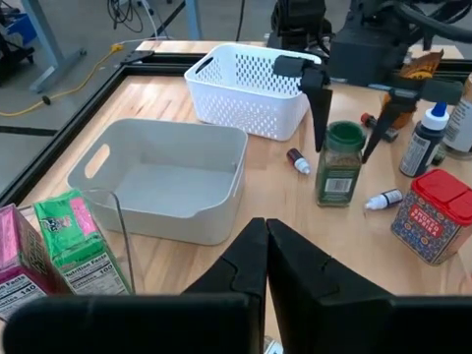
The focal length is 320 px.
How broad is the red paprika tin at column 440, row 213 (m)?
Approx. 0.073m.
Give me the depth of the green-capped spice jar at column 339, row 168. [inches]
Approx. 14.2in.
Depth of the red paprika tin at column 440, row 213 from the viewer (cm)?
Approx. 31.1cm.
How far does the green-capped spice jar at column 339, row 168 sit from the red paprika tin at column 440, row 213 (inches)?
Approx. 4.2in.
